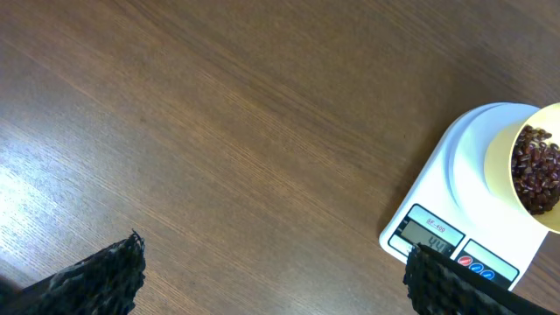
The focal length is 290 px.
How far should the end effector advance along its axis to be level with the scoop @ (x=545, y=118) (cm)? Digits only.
19.6

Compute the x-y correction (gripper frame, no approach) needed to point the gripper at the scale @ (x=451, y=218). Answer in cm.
18.7 right, 12.2 down

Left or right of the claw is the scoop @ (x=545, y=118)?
right

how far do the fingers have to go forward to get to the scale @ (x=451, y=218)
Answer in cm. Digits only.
17.7

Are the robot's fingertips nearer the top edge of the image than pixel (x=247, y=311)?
yes

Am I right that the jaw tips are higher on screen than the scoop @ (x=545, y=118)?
no

